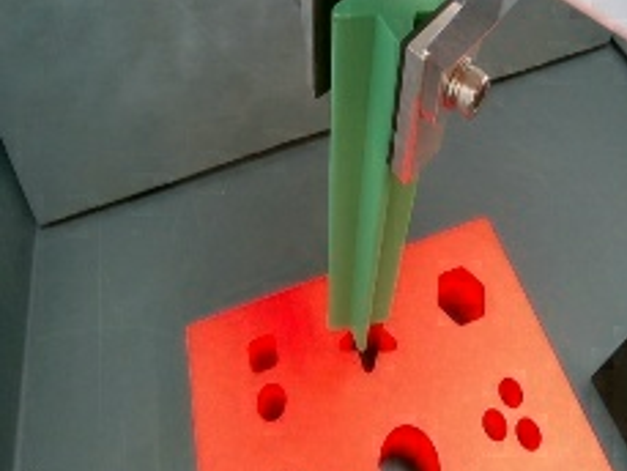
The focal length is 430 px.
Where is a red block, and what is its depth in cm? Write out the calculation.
Pixel: (472, 390)
Edge pixels: (193, 383), (565, 383)
Span in pixels = 565 - 193 = 372 px
Real span ≈ 23.7 cm
Distance from the camera = focal length * real span / span in pixels = 430 * 23.7 / 372 = 27.4 cm
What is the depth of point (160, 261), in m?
0.37
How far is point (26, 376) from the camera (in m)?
0.32
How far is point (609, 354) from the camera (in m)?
0.33
